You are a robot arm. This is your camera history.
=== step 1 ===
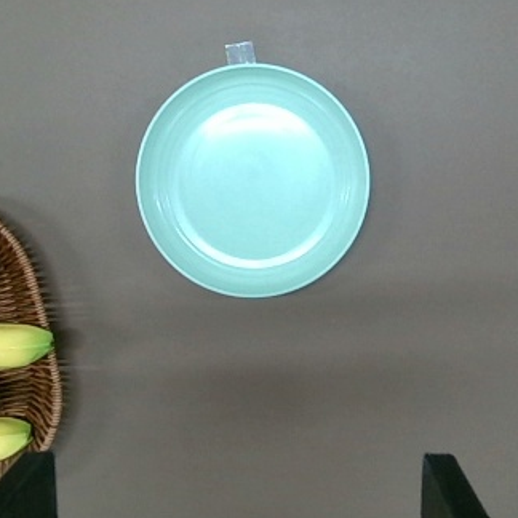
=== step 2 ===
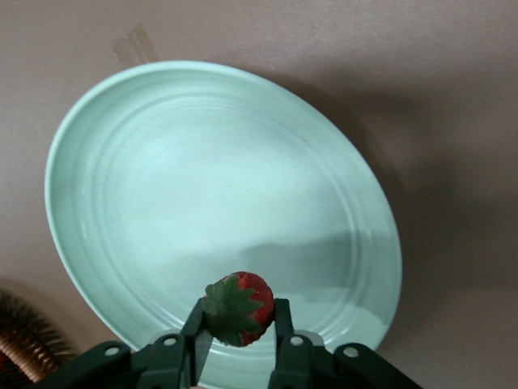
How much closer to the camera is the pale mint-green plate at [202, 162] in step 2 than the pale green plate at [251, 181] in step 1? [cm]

37.6

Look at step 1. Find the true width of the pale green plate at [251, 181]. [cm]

19.9

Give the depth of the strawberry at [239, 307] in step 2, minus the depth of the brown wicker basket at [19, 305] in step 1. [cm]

-41.3

